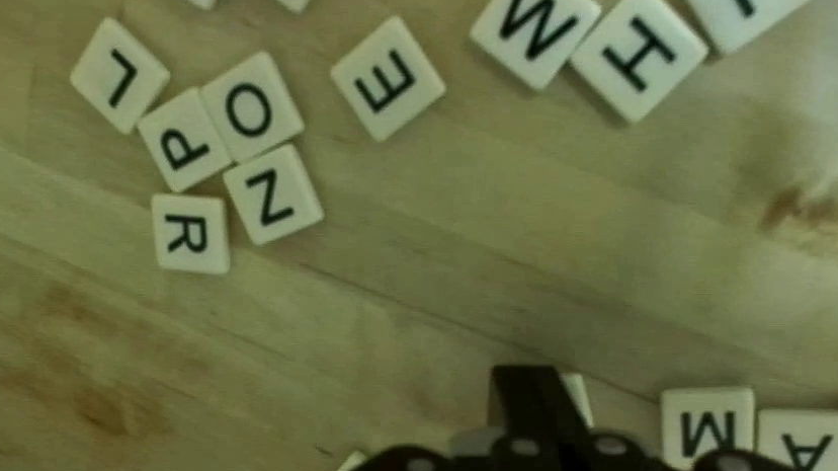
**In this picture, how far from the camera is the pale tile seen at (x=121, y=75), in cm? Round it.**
17 centimetres from the camera.

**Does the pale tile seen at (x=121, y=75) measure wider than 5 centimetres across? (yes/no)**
no

